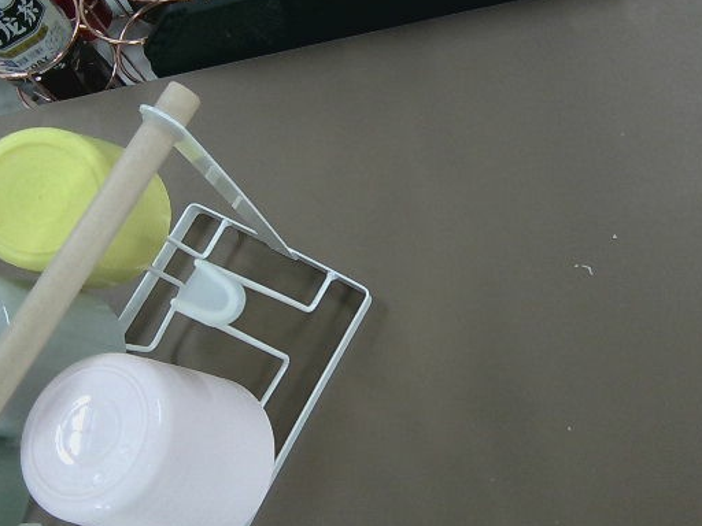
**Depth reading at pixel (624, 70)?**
Depth: 40.1 cm.

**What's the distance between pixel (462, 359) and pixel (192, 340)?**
About 16.2 cm apart.

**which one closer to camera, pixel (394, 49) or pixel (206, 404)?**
Pixel (206, 404), I think.

